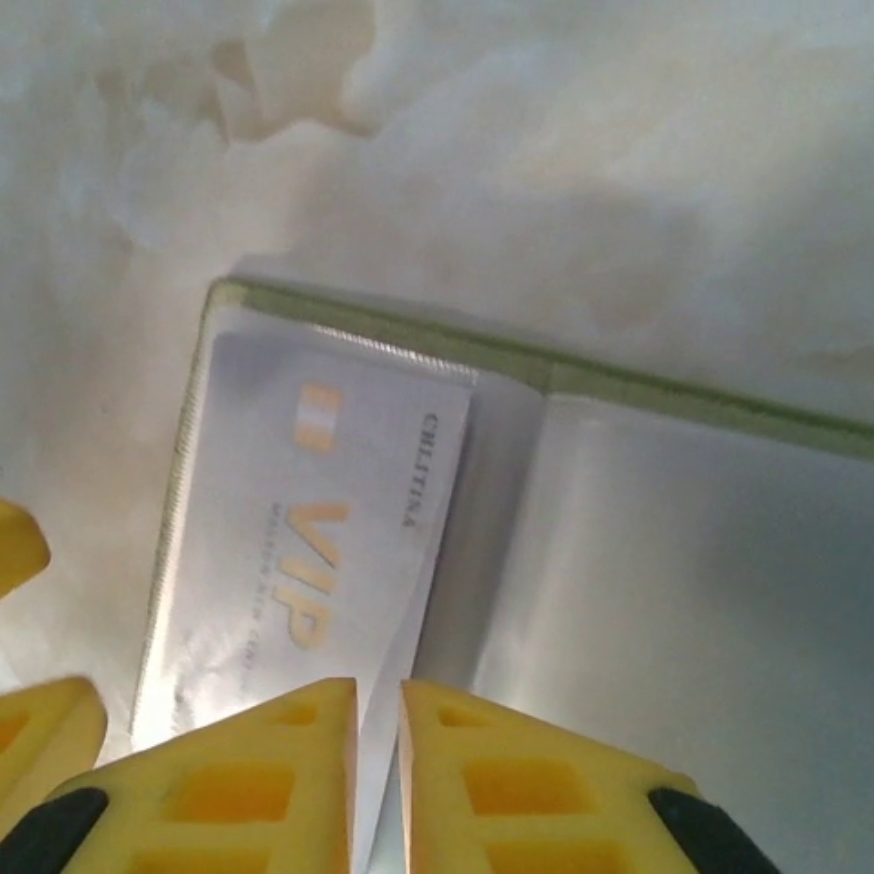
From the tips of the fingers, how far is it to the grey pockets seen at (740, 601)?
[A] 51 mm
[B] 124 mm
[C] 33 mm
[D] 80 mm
A
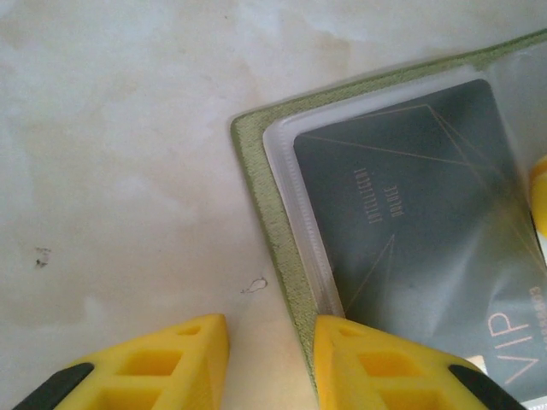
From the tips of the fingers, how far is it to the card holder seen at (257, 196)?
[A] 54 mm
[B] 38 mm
B
